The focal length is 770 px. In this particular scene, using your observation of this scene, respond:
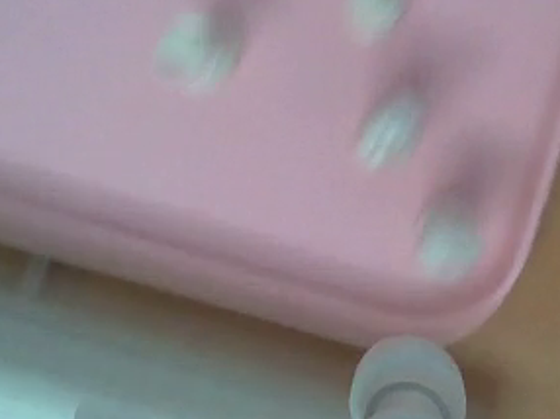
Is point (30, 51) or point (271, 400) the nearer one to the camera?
point (271, 400)

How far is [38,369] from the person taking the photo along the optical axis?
0.727ft

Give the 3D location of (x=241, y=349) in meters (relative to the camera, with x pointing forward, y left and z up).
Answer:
(0.217, 0.010, -0.039)

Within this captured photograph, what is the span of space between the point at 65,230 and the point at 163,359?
0.048 meters

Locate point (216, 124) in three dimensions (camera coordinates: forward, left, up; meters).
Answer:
(0.228, 0.018, 0.025)

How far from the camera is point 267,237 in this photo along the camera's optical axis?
22.8 cm

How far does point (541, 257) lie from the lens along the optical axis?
219mm

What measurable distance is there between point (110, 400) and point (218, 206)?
6.1 centimetres

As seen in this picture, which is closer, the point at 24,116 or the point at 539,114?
the point at 539,114

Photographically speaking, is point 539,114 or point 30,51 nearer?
point 539,114

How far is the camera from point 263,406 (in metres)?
0.213

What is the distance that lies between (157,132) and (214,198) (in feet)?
0.083

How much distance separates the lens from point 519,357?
223 mm

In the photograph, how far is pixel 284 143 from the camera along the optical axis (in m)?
0.226

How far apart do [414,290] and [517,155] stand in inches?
1.95

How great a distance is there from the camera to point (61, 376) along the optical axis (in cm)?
22.1

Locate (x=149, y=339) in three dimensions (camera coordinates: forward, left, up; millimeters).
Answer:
(217, 35, -35)

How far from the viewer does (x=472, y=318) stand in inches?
8.65

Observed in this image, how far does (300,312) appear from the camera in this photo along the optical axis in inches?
8.77

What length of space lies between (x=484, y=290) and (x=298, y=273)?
0.054 meters

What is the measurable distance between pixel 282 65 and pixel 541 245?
92 mm
